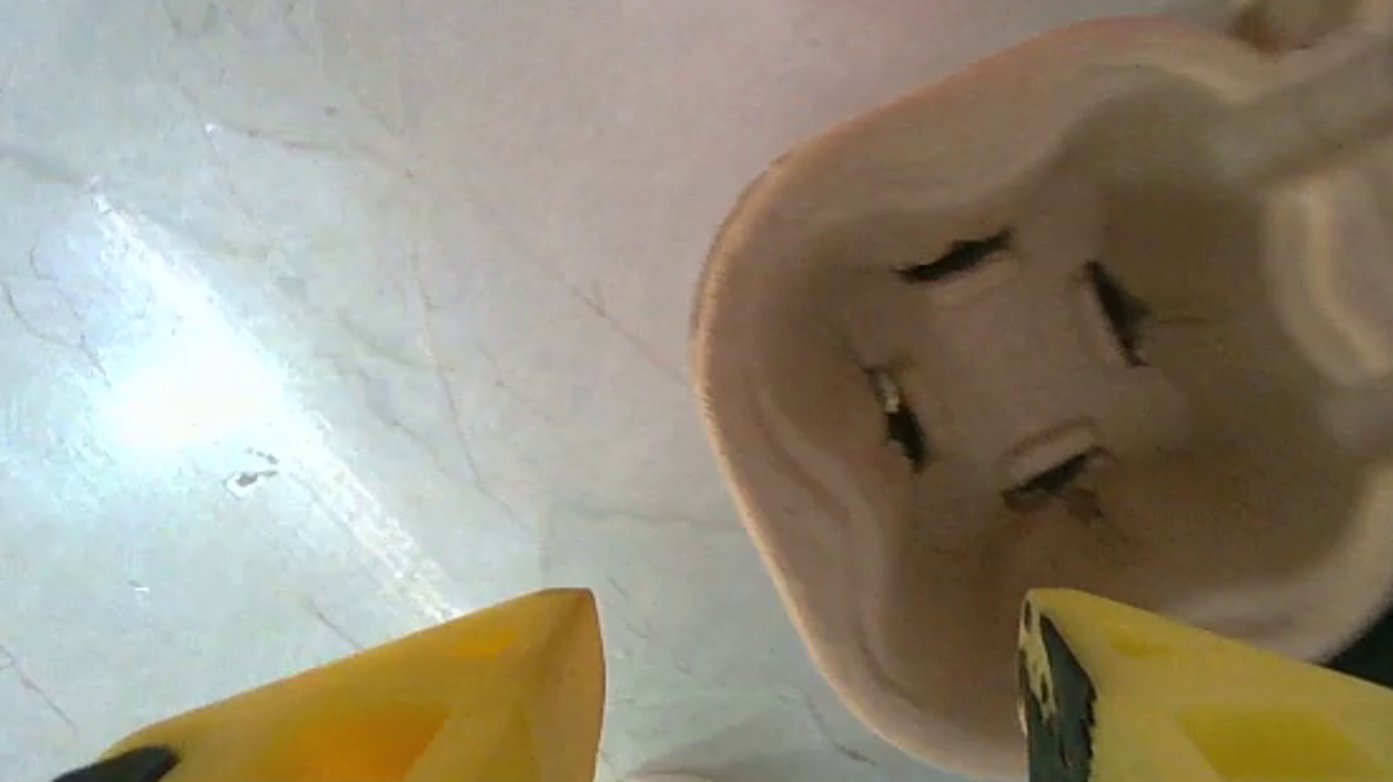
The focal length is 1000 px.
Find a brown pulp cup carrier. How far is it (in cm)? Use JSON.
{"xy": [1146, 314], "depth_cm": 18.4}
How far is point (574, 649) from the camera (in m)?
0.08
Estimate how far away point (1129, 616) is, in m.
0.08
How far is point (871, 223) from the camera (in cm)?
15.0
